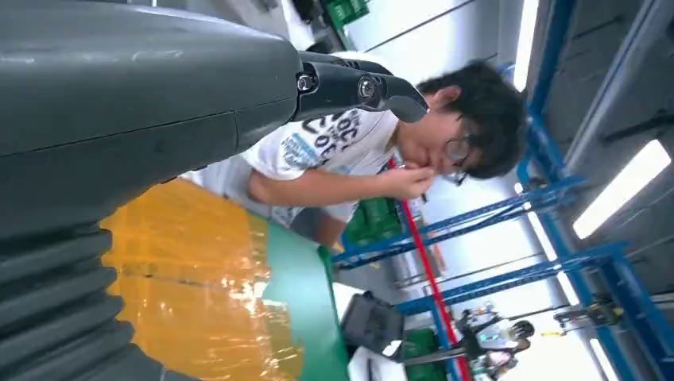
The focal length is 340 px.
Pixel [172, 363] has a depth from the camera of 0.320 m.
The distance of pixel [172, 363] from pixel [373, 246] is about 2.067 m.
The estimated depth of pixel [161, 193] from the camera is 0.384 m.
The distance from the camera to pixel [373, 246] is 2.343 m.
